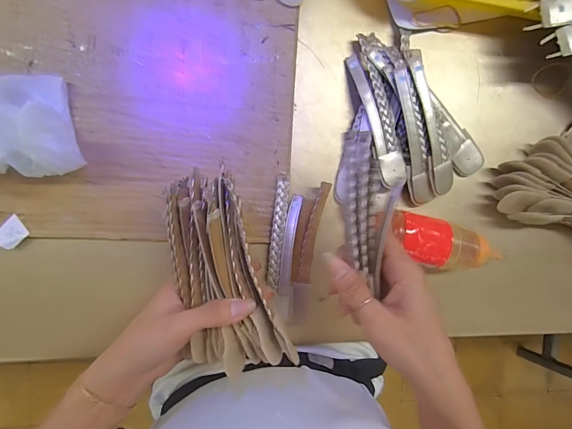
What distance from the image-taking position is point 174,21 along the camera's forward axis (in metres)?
0.317

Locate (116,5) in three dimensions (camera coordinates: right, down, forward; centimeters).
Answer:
(-15.5, -19.1, 30.8)

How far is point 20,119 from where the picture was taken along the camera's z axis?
0.243 metres

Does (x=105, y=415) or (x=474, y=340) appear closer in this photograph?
(x=105, y=415)

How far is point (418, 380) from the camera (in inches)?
9.23

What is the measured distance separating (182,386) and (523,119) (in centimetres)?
48.9

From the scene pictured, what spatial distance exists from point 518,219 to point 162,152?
374 millimetres

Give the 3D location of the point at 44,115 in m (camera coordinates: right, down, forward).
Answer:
(-0.180, -0.074, 0.252)

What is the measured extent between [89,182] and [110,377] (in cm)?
17.4

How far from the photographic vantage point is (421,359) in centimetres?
23.2

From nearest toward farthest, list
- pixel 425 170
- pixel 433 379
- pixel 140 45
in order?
1. pixel 433 379
2. pixel 140 45
3. pixel 425 170

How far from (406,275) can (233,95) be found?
0.229 m

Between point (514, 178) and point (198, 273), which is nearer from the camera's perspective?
point (198, 273)

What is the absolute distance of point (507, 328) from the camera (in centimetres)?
38.4

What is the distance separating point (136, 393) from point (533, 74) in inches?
20.04

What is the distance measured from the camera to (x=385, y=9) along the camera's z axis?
35.5 cm

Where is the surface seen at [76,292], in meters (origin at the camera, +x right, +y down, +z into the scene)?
(-0.236, 0.088, 0.381)

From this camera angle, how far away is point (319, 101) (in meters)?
0.349

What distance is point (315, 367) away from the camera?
1.163 ft

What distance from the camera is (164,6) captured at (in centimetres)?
31.5

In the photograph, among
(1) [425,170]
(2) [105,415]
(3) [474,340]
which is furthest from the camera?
(3) [474,340]

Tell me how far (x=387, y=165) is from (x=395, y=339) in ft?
0.571

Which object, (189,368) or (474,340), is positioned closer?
(189,368)
